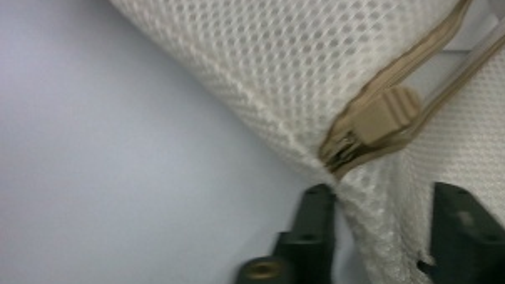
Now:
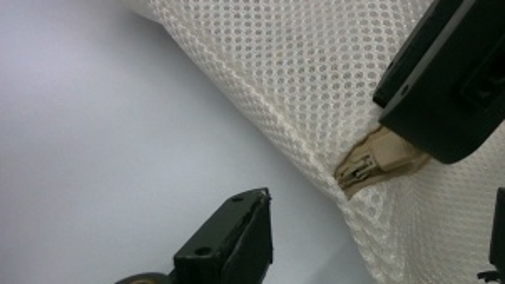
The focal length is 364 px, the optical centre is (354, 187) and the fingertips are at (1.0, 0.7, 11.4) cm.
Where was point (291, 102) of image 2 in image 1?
[260, 76]
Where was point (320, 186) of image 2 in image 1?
[303, 172]
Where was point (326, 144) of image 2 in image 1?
[304, 122]
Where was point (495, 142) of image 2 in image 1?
[504, 93]
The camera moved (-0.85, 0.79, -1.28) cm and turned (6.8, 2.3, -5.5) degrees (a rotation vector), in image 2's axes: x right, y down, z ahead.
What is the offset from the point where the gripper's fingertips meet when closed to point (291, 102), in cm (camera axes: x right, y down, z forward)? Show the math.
Match in image 1: (260, 76)
Lens distortion: small
Without the rotation = (260, 76) rotated by (-6.8, -2.3, 5.5) degrees = (256, 112)
Parallax in x = 256 - 291 = -35 px
Pixels from centre = 256 - 354 = -98 px
Depth = (focal length × move right - pixels from centre × move ahead) / parallax = (364 × (-0.85) - (-98) × (-1.28)) / (-35) = (-309.4 - 125.44) / (-35) = -434.84 / (-35) = 12.4 cm
Right of the camera = (x - centre x) × depth / focal length = (291 - 354) × 12.4 / 364 = -2.1 cm
Down from the camera = (y - centre y) × depth / focal length = (102 - 187) × 12.4 / 364 = -2.9 cm
From the fingertips = (right, down, depth) - fingertips = (-2.1, -2.9, 12.4) - (1.0, 0.7, 11.4) = (-3.1, -3.6, 1.0) cm
Between the fingers? no
